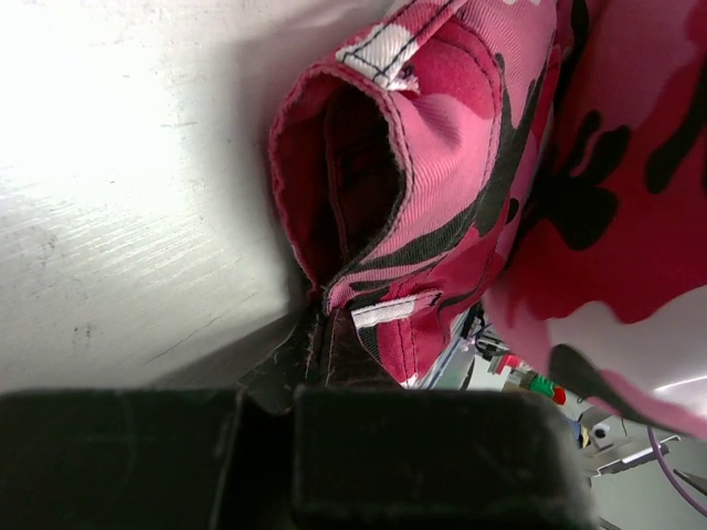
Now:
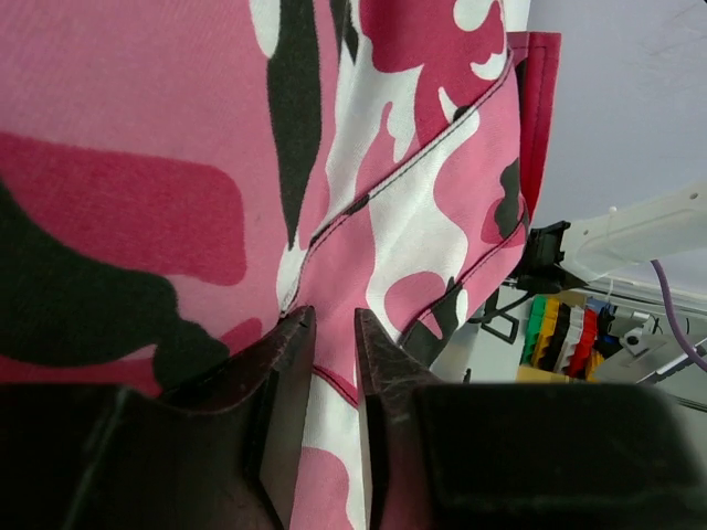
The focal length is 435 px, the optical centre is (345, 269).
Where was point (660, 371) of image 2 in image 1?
[624, 460]
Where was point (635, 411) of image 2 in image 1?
on the gripper
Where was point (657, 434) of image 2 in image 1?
on the gripper
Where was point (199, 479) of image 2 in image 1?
on the gripper
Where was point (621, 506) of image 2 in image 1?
on the gripper
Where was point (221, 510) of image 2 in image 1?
on the gripper
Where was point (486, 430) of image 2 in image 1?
on the gripper
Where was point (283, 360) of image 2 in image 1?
on the gripper
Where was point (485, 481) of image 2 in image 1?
on the gripper
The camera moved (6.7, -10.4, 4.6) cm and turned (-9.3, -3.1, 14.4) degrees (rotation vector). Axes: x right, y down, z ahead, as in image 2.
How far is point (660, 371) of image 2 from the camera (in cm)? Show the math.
In image 1: (624, 460)
Lens distortion: small
With the camera's turn undone = (624, 460) rotated by (9.3, 3.1, -14.4) degrees = (675, 311)
Parallax in y = 311 − 371 = -60 px
Pixels from centre = 311 − 269 = 42 px
Depth = (focal length × move down − pixels from centre × move ahead) / parallax = (435 × (-10.4) − 42 × 4.6) / (-60) = (-4524 − 193.2) / (-60) = -4717.2 / (-60) = 78.6 cm
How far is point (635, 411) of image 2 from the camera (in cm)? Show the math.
In image 1: it moves with the camera, so can't triangulate
Estimated depth ≈ 3.4 cm
